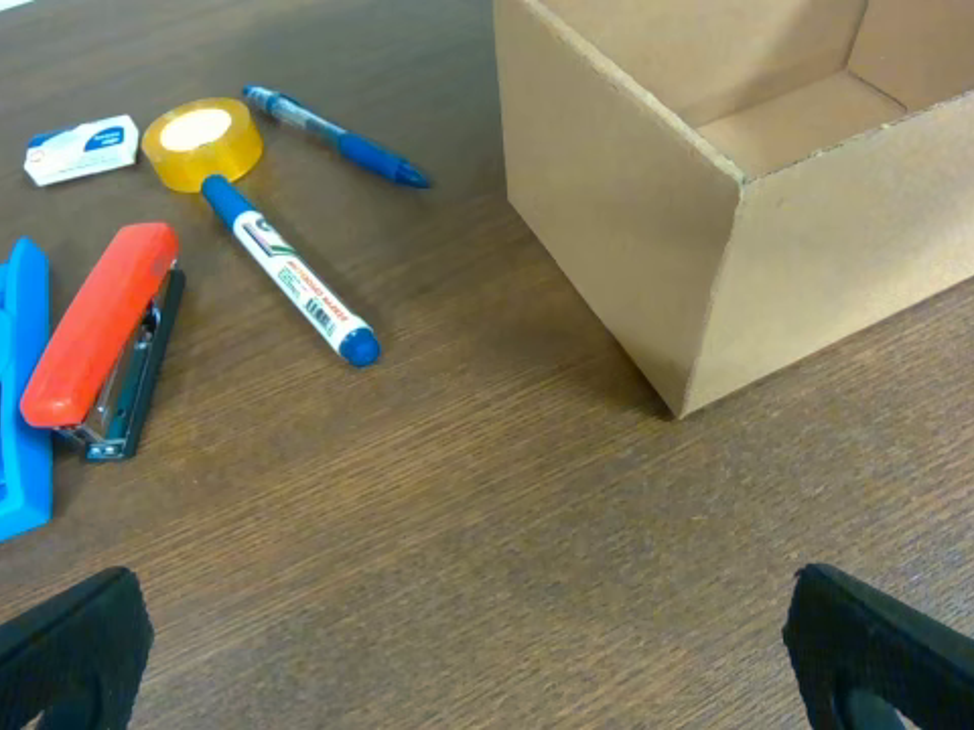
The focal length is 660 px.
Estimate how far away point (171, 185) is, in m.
0.332
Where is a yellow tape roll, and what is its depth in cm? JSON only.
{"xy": [201, 140], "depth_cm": 32.1}
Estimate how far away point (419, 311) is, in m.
0.270
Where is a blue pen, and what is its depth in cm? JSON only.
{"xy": [268, 100], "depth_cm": 35.4}
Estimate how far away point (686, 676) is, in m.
0.184
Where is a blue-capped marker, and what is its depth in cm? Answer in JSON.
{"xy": [345, 333], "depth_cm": 24.9}
